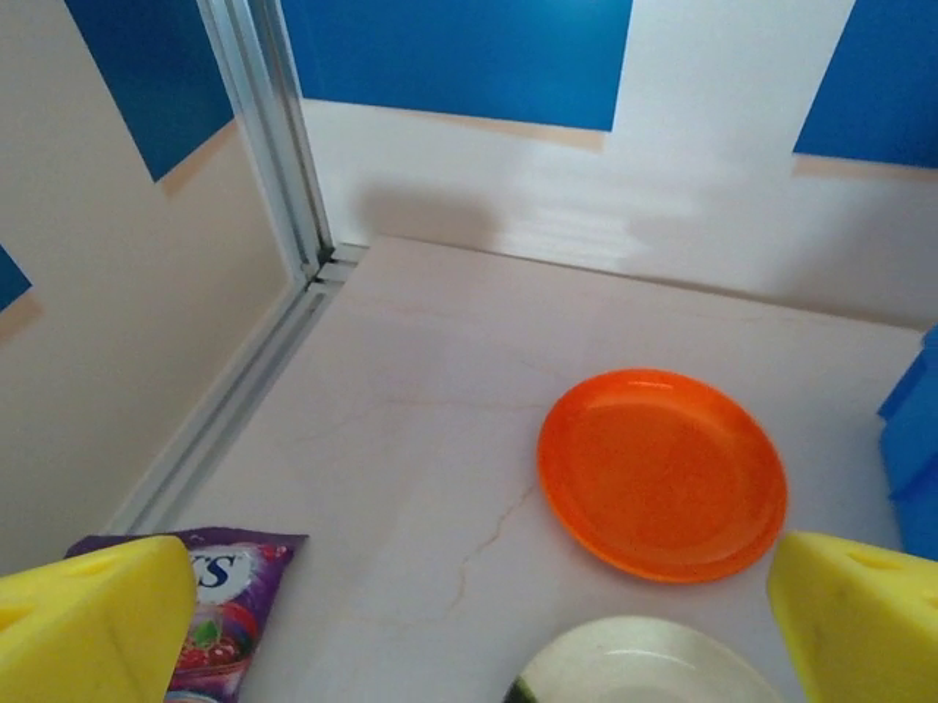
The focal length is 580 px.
The horizontal offset in the image from the tool tip to the pink snack packet at 220,601 is 130 mm to the left.
The orange plate at 660,472 is positioned to the gripper's right.
The axial distance from the jaws to the pink snack packet at 220,601 is 137 mm.
The remaining forward travel before the fingers are even with the orange plate at 660,472 is 230 mm.
